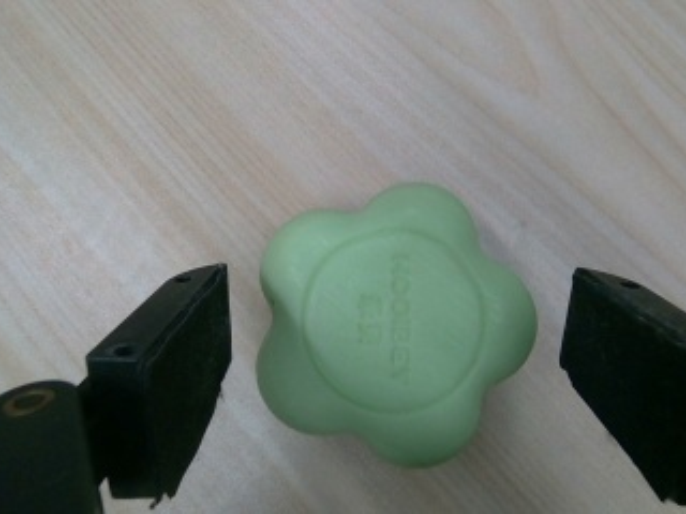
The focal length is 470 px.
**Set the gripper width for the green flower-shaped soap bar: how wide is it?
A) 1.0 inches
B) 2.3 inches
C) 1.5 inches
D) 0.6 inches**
B

